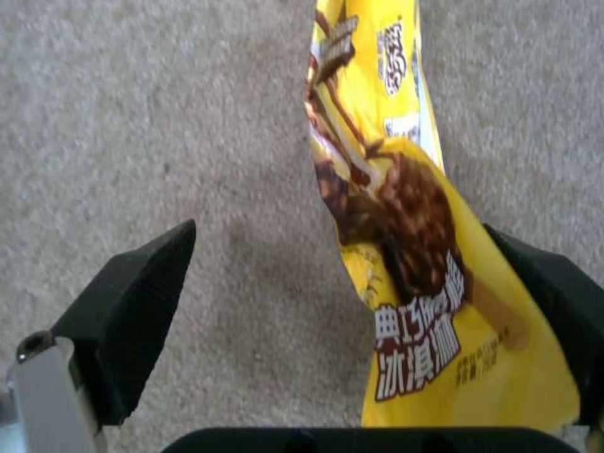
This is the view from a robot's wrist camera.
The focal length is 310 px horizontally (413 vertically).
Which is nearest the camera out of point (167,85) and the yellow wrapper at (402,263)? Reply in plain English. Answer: the yellow wrapper at (402,263)
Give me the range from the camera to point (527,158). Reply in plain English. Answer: That's 164 mm.
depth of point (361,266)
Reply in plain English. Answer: I'd estimate 138 mm.
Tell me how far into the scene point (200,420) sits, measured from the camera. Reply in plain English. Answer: It's 138 mm away.
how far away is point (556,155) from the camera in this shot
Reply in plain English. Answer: Point (556,155) sits about 165 mm away.
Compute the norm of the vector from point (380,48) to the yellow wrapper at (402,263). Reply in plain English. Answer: Around 79 mm.
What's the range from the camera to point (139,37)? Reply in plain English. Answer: About 163 mm from the camera.
